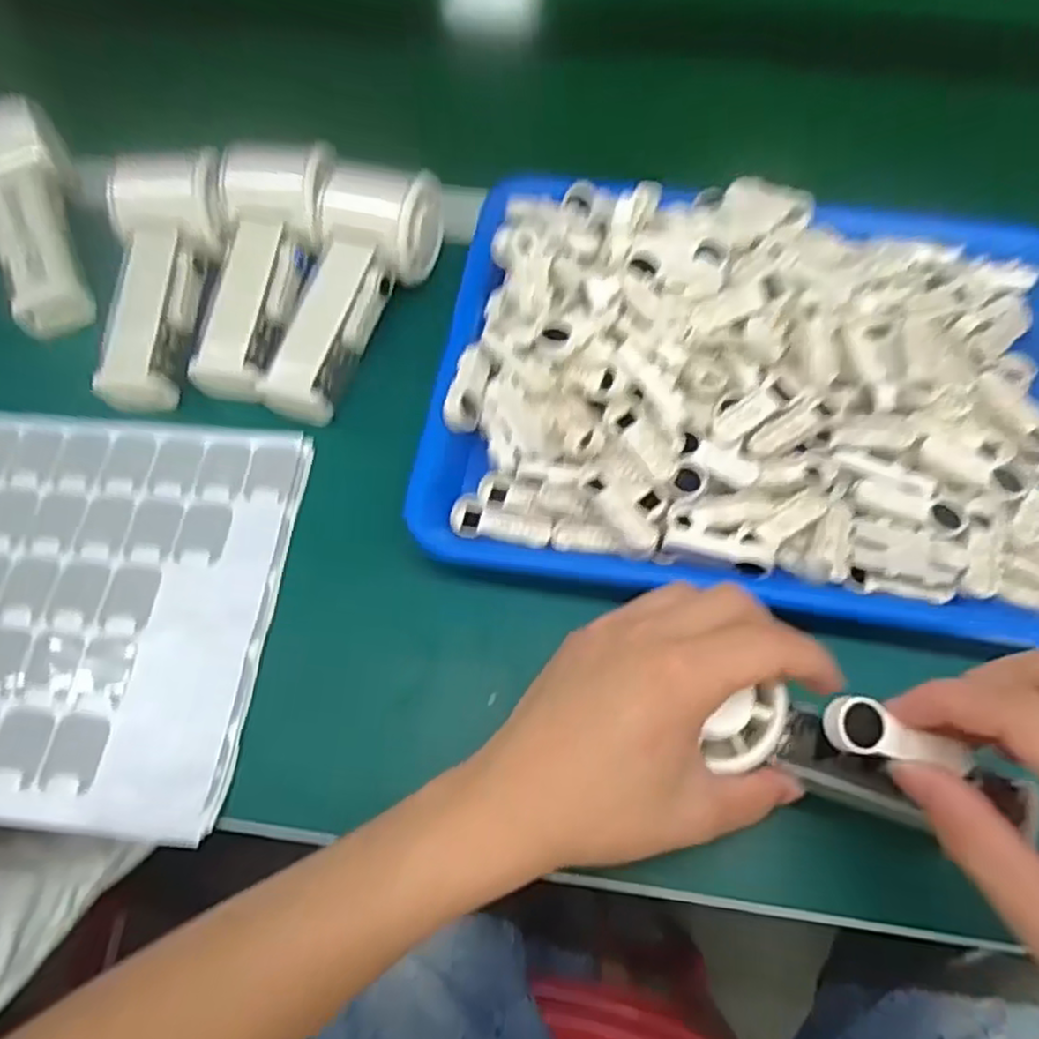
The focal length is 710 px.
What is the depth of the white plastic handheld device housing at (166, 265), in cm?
40.1
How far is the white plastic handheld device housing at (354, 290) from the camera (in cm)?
40.1
